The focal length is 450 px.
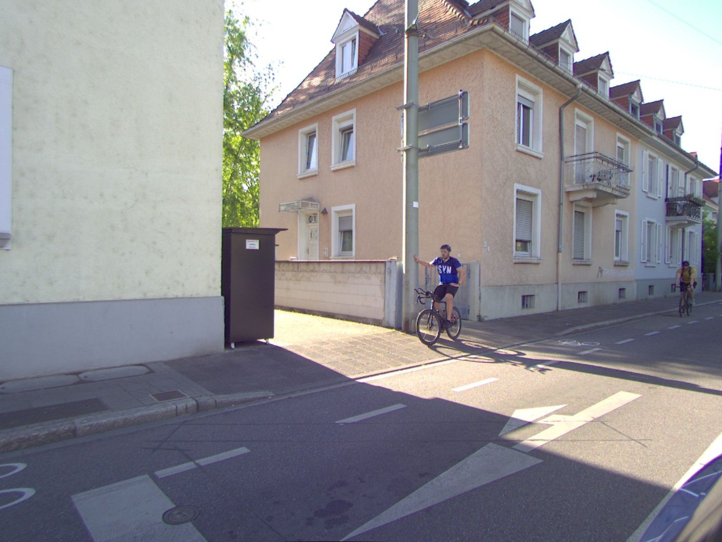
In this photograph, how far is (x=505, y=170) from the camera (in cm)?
1306

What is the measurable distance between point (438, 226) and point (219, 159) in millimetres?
7842

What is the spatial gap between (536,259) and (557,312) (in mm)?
1704

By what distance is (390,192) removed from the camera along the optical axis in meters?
14.7

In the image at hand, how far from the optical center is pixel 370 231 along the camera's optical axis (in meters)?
15.4

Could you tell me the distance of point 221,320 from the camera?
7.04 meters

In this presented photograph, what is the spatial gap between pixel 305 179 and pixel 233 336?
1178 cm

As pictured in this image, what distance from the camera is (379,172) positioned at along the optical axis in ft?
49.4

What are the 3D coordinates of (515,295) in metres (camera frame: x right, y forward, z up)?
(4.51, 13.47, -0.68)

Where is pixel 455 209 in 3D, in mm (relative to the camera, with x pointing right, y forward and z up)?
(2685, 12951, 1690)

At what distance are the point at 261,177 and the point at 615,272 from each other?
51.8ft

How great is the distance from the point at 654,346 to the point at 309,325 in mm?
6949

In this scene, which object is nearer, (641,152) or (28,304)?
(28,304)

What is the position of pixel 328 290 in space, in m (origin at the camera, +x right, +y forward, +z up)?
(-0.87, 11.68, -0.48)

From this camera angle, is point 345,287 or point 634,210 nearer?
point 345,287

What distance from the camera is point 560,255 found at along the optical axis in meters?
15.5

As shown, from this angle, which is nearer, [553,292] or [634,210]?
[553,292]

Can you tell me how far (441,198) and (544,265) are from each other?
14.1 ft

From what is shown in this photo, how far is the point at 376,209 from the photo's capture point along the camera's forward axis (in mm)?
15238

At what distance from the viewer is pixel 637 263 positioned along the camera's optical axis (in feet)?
69.0

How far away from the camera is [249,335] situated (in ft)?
24.6

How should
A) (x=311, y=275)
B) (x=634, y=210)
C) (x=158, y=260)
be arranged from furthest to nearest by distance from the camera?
(x=634, y=210) → (x=311, y=275) → (x=158, y=260)

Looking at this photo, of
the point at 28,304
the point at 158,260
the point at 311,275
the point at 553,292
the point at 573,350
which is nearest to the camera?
the point at 28,304
